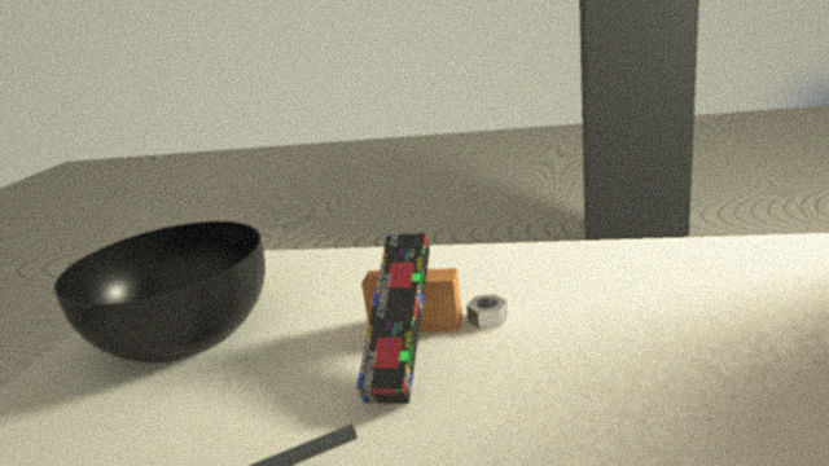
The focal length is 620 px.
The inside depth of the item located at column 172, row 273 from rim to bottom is 9 cm.
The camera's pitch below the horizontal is 22°.
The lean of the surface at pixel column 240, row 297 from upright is 12°.
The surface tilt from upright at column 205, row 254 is 16°.
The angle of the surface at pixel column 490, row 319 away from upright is 1°.
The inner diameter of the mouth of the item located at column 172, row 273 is 22 cm.
